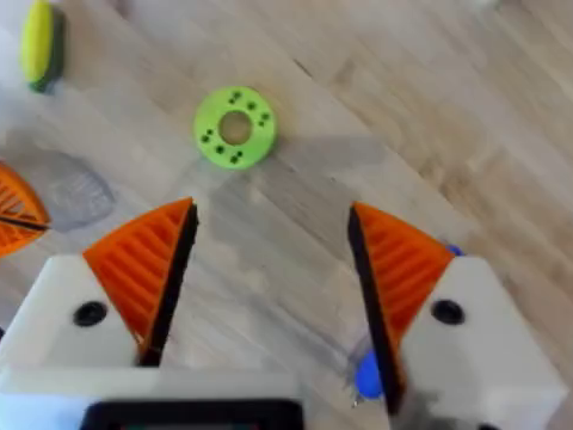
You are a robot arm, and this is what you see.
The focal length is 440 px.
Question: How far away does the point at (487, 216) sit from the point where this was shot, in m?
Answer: 0.542 metres

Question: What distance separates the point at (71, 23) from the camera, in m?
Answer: 0.451 metres

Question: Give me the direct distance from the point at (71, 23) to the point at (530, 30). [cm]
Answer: 51.4 centimetres

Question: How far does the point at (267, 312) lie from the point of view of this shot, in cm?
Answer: 52.4 centimetres

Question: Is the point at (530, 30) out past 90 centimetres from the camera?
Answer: no

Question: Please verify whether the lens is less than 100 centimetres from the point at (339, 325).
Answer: yes

